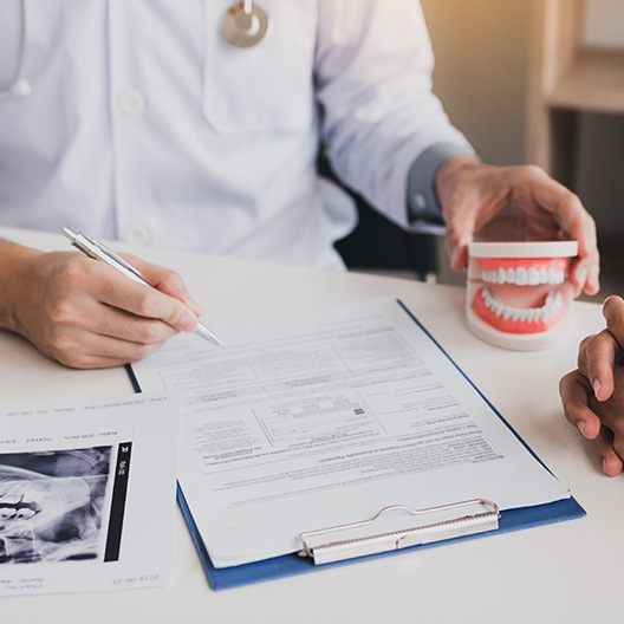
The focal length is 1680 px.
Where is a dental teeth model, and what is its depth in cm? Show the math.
Position in the image: (519, 292)
Edge pixels: (495, 345), (541, 242)
Apparent span = √((541 - 495)² + (345 - 242)²) = 113 px
True span ≈ 8.0 cm
Distance from the camera = focal length × true span / apparent span = 1680 × 8.0 / 113 = 118.9 cm
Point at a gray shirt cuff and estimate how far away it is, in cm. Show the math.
Position in the image: (426, 183)
Edge pixels: (414, 227), (444, 143)
Apparent span = √((444 - 414)² + (227 - 143)²) = 89 px
True span ≈ 7.7 cm
Distance from the camera = focal length × true span / apparent span = 1680 × 7.7 / 89 = 145.3 cm
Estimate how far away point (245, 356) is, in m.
1.18
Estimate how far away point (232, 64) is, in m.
1.44
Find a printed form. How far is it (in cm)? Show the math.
Position in the image: (332, 428)
Edge pixels: (141, 385), (566, 492)
Apparent span = √((566 - 141)² + (492 - 385)²) = 438 px
True span ≈ 28.3 cm
Distance from the camera = focal length × true span / apparent span = 1680 × 28.3 / 438 = 108.5 cm
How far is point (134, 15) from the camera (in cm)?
138.3
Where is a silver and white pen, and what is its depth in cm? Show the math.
Position in the image: (124, 271)
Edge pixels: (63, 228), (223, 345)
Apparent span = √((223 - 63)² + (345 - 228)²) = 198 px
True span ≈ 13.8 cm
Distance from the camera = focal length × true span / apparent span = 1680 × 13.8 / 198 = 117.1 cm
